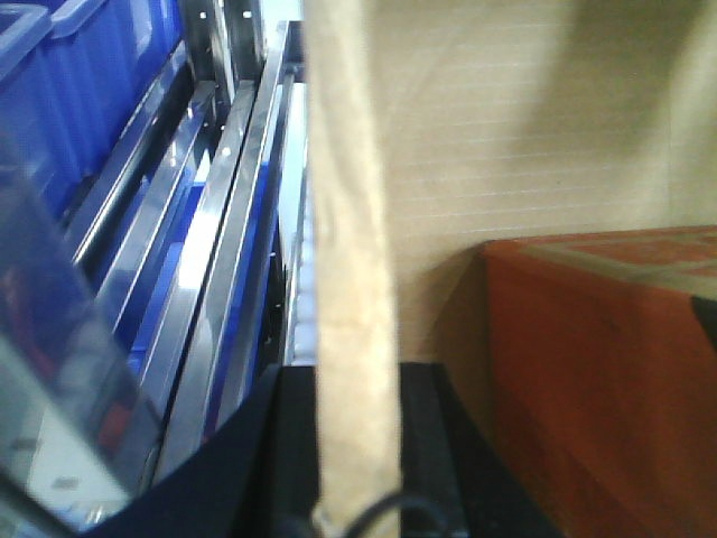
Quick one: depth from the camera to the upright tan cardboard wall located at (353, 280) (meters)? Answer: 0.08 meters.
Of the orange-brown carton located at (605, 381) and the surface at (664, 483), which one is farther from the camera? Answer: The orange-brown carton located at (605, 381).
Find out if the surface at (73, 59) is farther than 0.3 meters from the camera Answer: Yep.
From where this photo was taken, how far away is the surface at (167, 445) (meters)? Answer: 0.38 meters.
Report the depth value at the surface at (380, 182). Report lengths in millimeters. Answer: 78 millimeters.
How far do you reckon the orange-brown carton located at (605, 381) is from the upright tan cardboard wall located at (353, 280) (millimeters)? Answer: 135 millimeters.
